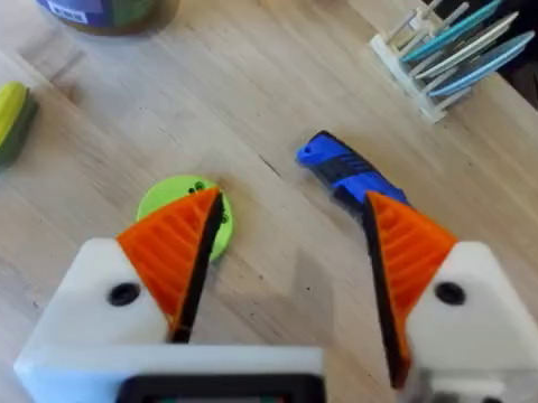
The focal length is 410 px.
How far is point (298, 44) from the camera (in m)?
0.474
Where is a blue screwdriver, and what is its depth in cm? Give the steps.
Pixel: (346, 174)
Opposite edges: (335, 197), (367, 161)
Size in the image = √((367 - 335)² + (197 - 161)²) = 48 px
Real size ≈ 4.9 cm
Depth = focal length · real size / size in the image = 410 · 4.9 / 48 = 41.9 cm
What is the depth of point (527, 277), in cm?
47.8
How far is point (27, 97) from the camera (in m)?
0.372
